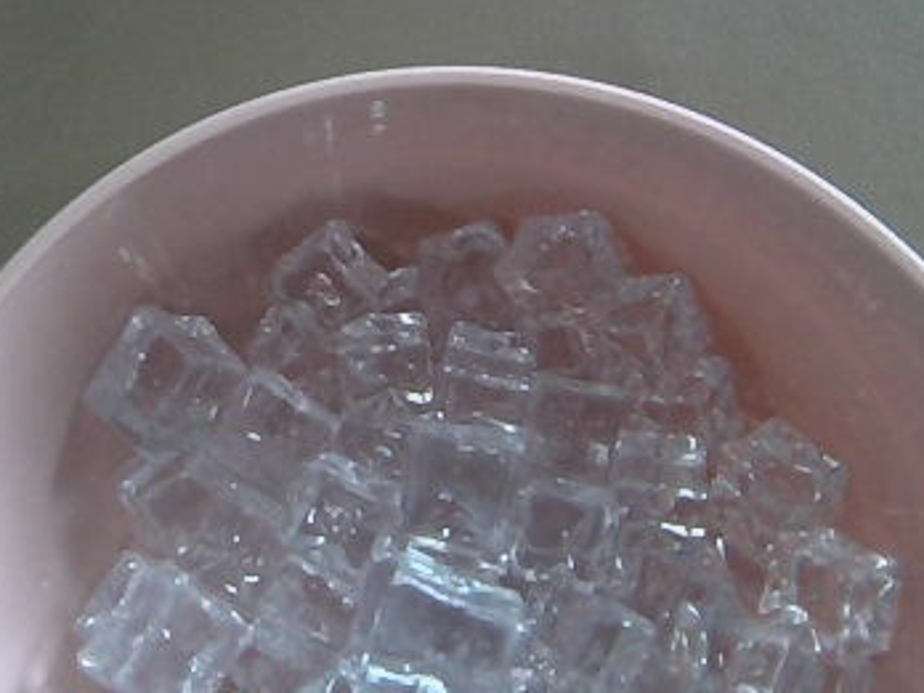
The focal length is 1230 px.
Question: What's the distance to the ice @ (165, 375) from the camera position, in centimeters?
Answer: About 26.2 centimeters from the camera.

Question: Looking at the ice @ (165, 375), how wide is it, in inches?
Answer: Around 1.0 inches, I'd say.

